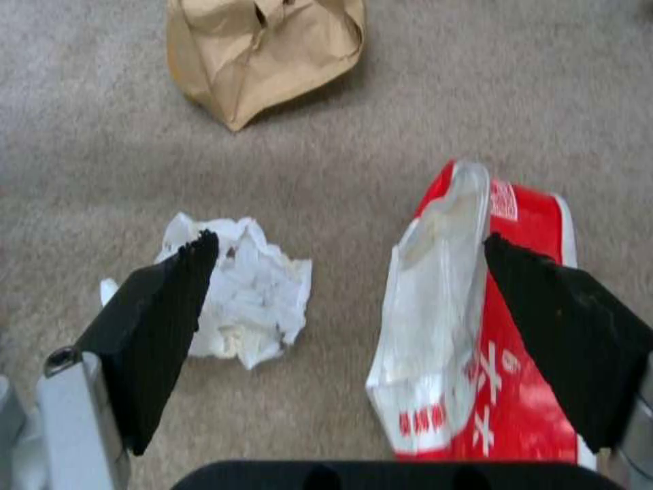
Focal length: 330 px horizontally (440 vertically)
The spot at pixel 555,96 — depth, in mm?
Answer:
about 246 millimetres
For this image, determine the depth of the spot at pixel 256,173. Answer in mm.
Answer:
about 254 millimetres
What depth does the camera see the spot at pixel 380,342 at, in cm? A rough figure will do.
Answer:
about 18 centimetres
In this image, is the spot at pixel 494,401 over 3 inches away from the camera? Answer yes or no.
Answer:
yes
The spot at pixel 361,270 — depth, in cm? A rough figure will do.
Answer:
about 21 centimetres
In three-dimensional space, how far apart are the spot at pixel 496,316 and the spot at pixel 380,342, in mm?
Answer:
about 58 millimetres
